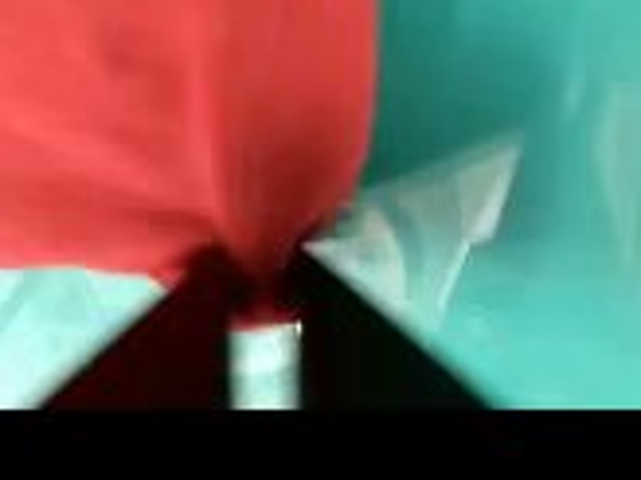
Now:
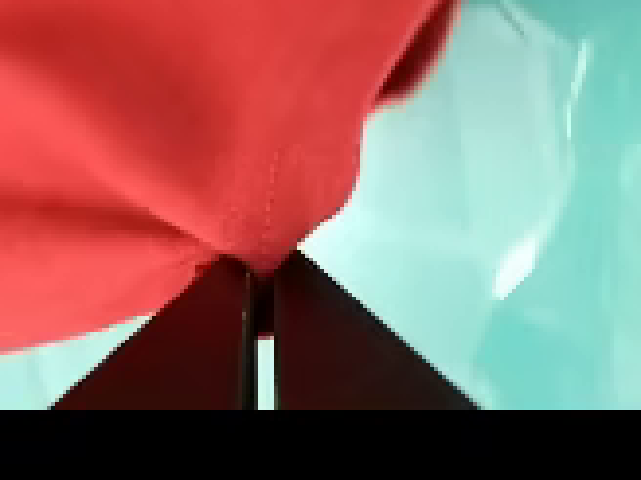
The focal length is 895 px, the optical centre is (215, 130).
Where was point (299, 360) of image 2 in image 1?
on the gripper
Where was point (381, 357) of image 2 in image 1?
on the gripper
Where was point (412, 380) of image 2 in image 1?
on the gripper
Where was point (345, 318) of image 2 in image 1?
on the gripper
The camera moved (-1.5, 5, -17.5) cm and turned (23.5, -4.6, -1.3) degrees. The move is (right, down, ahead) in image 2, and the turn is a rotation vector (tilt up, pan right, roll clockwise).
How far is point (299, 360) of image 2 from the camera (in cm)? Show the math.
Match in image 1: it moves with the camera, so can't triangulate
Estimated depth ≈ 12.2 cm
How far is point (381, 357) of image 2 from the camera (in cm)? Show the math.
Match in image 1: it moves with the camera, so can't triangulate
Estimated depth ≈ 11.8 cm
